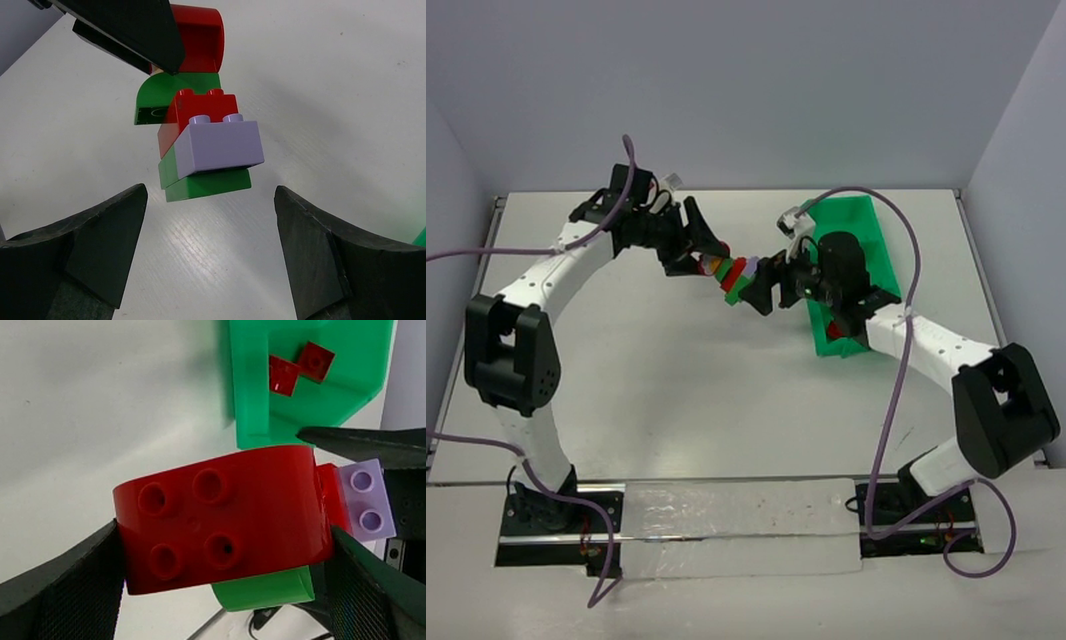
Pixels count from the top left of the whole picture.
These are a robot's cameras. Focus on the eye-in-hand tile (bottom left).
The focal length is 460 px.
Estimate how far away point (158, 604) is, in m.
0.442
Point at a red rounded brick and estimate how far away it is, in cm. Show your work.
Pixel: (224, 519)
Endpoints: (122, 536), (320, 500)
Apparent size = √((320 − 122)² + (536 − 500)²) = 201 px
Real size ≈ 5.6 cm
Depth = focal length × real size / apparent size = 460 × 5.6 / 201 = 12.8 cm
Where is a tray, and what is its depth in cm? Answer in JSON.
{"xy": [252, 365], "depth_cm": 36.4}
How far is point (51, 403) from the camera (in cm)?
28.3
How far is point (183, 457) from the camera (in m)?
0.397
